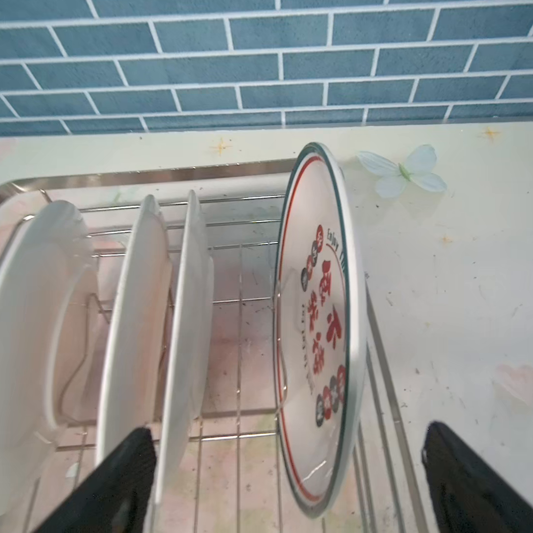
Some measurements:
Query: Give the distance from the end effector fingertips to the red-lettered plate at (314,311).
A: 1.9 centimeters
B: 3.7 centimeters
C: 13.7 centimeters
D: 7.1 centimeters
Result: C
